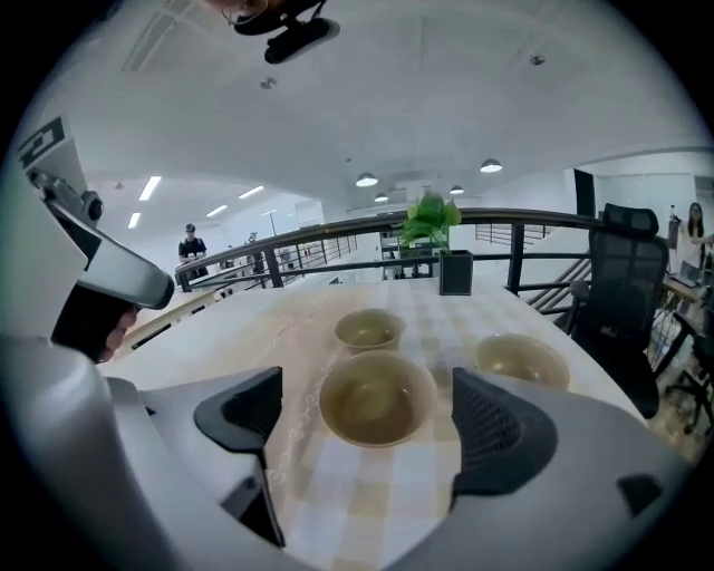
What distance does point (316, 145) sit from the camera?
2.888 metres

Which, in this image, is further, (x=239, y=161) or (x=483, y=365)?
(x=239, y=161)

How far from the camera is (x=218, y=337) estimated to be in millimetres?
373

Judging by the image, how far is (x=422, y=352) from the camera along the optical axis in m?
0.258

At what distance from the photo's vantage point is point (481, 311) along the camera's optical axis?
1.121 feet

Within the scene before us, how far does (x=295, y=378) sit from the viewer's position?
23.4 cm

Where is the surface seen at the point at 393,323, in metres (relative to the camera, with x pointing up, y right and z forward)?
(-0.064, 0.055, 0.294)

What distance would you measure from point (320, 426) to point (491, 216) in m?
0.936

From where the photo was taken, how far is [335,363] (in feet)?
0.859

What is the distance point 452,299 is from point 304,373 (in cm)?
39.6

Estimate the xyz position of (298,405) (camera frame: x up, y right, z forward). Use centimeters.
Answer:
(-15.4, -8.4, 18.8)

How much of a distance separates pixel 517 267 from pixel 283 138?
3644 millimetres

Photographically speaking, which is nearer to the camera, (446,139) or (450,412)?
(450,412)

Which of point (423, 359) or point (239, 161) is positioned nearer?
point (423, 359)

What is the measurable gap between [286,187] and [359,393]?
4.204 meters

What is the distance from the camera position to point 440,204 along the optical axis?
350mm

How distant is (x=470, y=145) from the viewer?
3004 mm

